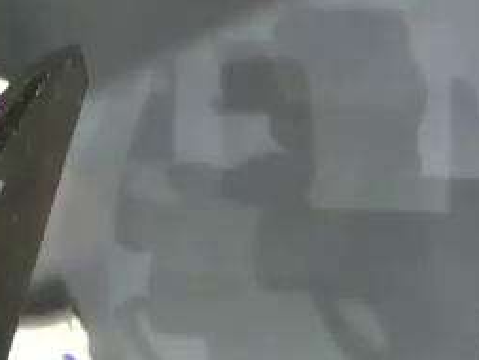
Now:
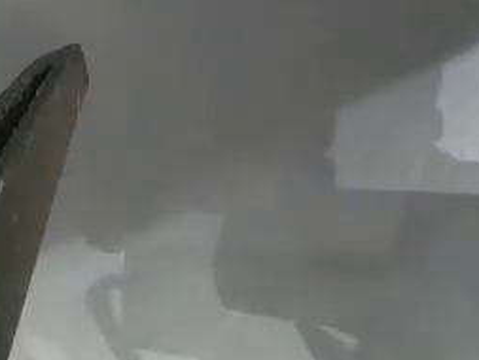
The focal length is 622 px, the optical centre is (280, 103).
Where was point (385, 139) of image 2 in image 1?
out of view
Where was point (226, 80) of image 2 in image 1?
out of view
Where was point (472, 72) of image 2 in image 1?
out of view
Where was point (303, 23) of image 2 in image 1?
out of view
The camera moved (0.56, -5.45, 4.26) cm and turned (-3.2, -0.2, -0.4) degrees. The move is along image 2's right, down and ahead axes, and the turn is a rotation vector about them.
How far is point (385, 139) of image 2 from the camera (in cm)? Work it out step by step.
Same point in image 1: out of view, so can't triangulate
Depth by eye ≈ 15.8 cm
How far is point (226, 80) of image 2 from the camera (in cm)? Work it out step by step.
Same point in image 1: out of view, so can't triangulate
Depth by eye ≈ 17.3 cm
